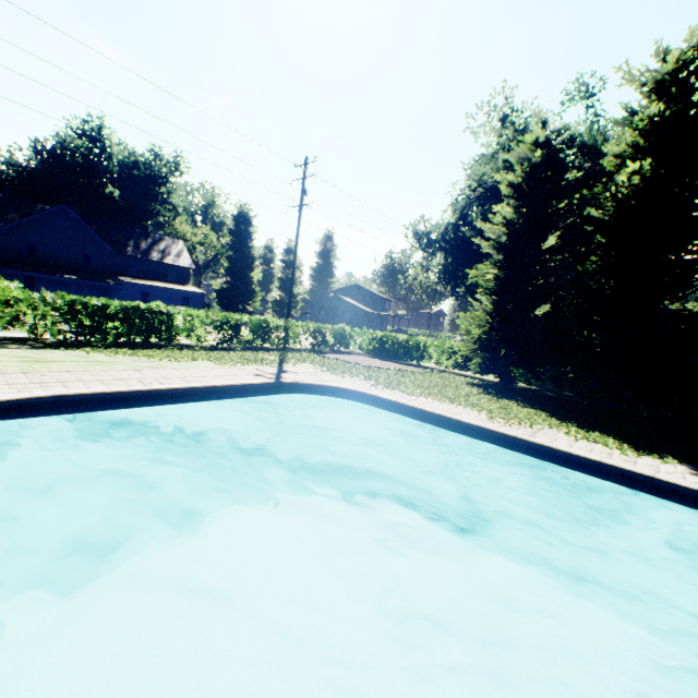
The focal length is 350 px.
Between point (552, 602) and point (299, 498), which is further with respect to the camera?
point (299, 498)

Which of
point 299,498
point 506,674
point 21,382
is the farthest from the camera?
point 299,498

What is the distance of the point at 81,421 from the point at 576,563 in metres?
10.9

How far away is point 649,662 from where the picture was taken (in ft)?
18.1

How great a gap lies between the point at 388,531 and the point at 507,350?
11060 millimetres

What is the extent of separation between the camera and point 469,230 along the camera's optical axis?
32.4 m

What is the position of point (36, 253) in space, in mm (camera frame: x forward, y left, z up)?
(39031, 34945, 10673)

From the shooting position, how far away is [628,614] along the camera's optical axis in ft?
21.4

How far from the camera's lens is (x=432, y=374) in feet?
57.7

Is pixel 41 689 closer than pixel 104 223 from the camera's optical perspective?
Yes

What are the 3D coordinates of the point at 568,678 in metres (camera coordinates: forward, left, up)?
(5.12, -3.22, -4.84)

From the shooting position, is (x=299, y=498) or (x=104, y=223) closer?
(x=299, y=498)

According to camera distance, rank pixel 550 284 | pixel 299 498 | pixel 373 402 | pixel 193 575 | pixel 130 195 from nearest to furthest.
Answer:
pixel 193 575
pixel 299 498
pixel 373 402
pixel 550 284
pixel 130 195

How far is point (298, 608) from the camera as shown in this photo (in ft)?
19.6

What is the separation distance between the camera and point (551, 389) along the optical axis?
18453 mm

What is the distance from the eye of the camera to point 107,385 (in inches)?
319

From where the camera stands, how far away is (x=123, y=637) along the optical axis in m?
5.16

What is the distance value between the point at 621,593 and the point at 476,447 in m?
3.77

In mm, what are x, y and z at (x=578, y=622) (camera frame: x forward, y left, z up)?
(6219, -4091, -4868)

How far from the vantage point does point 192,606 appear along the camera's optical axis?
19.1 ft

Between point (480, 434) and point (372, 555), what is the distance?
386 cm

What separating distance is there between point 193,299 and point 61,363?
4088 cm

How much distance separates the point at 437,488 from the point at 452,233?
3002 cm
